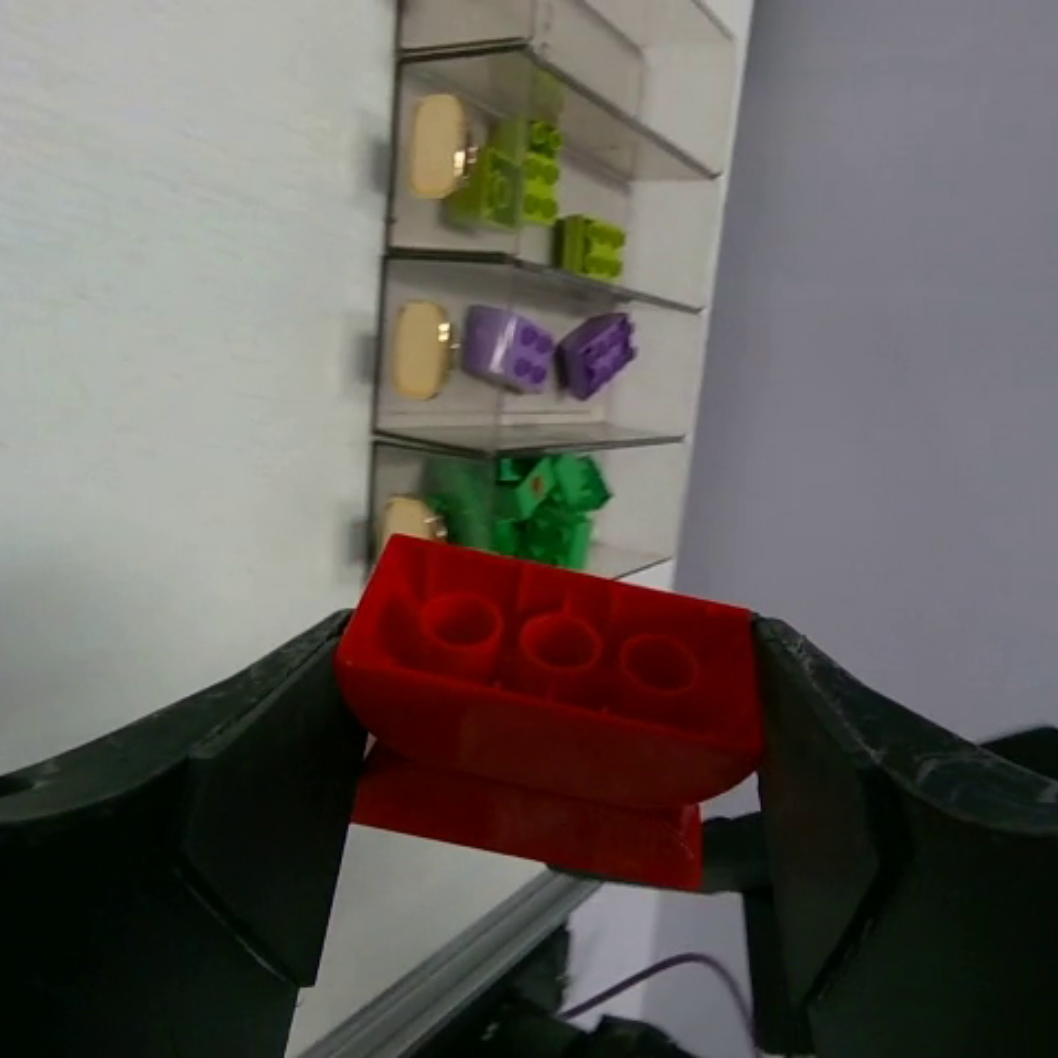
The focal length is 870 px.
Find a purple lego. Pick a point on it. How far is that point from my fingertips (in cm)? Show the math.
Where the fingertips would meet: at (558, 635), depth ≈ 14.9 cm
Purple lego: at (505, 351), depth ≈ 35.4 cm
Ahead = object depth - fingertip depth = 35.4 - 14.9 = 20.5 cm
Right of the fingertips ≈ -2.9 cm
Down from the fingertips ≈ -9.3 cm
Distance = √(ahead² + right² + down²) = √(20.5² + (-2.9)² + (-9.3)²) = 22.7 cm
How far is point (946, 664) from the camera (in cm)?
70.2
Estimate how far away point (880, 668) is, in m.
0.726
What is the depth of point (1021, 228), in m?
0.656
